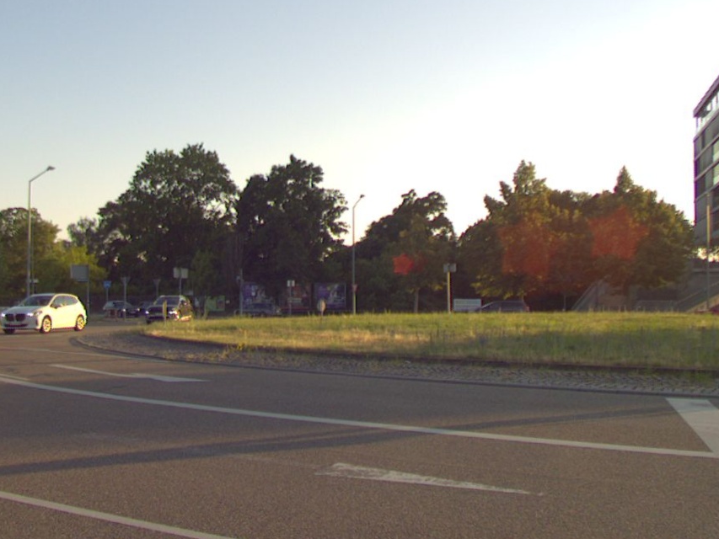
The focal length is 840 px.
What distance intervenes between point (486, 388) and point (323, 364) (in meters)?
3.96

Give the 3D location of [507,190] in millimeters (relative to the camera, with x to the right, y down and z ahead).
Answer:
(12329, -6562, 74068)

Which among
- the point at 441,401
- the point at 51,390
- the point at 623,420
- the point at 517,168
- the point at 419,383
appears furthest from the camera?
the point at 517,168

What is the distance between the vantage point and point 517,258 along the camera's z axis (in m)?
71.7

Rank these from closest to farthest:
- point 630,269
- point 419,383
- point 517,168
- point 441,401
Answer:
point 441,401, point 419,383, point 630,269, point 517,168

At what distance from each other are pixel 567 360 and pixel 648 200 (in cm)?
6121

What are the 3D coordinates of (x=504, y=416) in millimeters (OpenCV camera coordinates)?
(1587, 1596, 9646)

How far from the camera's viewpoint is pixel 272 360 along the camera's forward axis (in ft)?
54.5

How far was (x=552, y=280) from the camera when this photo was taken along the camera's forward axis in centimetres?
7150

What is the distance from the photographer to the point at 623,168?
75.1 meters

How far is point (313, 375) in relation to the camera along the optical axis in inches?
567

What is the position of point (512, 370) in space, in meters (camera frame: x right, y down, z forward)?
(2.46, 1.61, 14.17)

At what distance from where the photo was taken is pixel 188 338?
2343 centimetres

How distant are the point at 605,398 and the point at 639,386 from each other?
116 cm

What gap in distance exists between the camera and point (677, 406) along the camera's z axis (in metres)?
10.8

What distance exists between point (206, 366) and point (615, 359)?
7379 millimetres

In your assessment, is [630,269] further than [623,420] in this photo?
Yes

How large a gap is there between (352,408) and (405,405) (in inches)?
27.8

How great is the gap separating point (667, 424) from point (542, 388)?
3230 millimetres

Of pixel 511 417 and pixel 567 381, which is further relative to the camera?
pixel 567 381

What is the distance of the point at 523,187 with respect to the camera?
75.0 metres

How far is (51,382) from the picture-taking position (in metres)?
13.2

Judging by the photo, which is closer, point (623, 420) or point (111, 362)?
point (623, 420)
